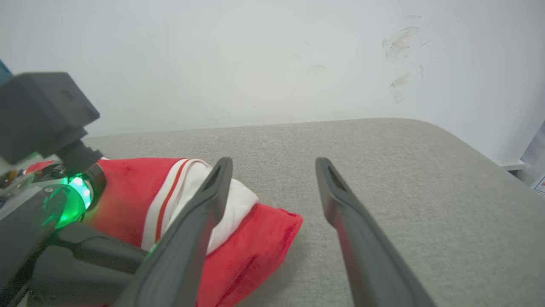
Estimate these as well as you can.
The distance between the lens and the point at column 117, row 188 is 174 millimetres.
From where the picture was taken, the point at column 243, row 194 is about 172 millimetres away.
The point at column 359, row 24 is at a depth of 450 millimetres.
